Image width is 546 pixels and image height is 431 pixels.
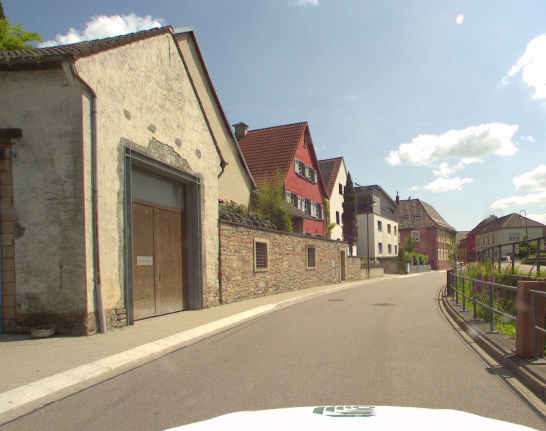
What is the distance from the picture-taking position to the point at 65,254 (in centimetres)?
860

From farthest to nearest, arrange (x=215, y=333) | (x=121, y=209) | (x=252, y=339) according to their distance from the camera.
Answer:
(x=121, y=209) → (x=215, y=333) → (x=252, y=339)

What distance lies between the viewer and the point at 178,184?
12.8 meters

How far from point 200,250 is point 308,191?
1677 centimetres

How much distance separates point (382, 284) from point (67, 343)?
21.9m

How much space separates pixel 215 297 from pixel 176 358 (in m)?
6.90

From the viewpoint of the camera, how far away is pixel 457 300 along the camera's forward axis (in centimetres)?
1159

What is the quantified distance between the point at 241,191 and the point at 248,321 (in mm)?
11314

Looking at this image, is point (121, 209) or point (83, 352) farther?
point (121, 209)

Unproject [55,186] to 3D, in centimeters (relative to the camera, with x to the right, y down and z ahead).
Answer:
(-430, -51, 879)

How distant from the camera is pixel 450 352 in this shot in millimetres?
5851

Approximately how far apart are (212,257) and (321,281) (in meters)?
10.7

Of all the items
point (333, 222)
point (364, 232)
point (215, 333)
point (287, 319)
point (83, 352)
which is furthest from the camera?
point (364, 232)

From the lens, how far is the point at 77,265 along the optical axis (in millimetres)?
8505

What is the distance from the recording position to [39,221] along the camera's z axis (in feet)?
29.0

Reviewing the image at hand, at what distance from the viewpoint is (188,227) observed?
12.8 meters

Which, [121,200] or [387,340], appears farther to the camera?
[121,200]

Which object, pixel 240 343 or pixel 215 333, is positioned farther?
pixel 215 333

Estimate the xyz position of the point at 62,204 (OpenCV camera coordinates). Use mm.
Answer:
(-4169, -155, 8727)

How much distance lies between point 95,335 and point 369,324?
604cm

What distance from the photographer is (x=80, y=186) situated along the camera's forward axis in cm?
867

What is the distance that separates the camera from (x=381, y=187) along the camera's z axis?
49.8m

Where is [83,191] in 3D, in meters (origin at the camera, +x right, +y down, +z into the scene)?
(-3.73, -0.42, 8.66)
